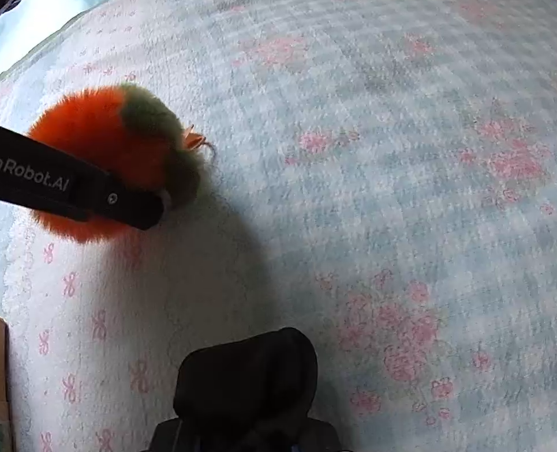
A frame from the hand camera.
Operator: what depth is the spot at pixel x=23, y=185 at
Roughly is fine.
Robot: roughly 8 cm
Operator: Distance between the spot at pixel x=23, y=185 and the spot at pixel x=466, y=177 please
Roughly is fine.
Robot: roughly 17 cm
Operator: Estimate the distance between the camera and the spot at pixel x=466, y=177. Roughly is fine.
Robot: roughly 15 cm
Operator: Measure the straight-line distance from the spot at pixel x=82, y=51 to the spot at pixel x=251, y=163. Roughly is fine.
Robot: roughly 34 cm
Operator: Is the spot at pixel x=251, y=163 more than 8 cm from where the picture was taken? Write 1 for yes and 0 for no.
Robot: 1
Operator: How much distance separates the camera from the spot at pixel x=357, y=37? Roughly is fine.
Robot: roughly 21 cm
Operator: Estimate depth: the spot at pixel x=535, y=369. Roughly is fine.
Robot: roughly 10 cm
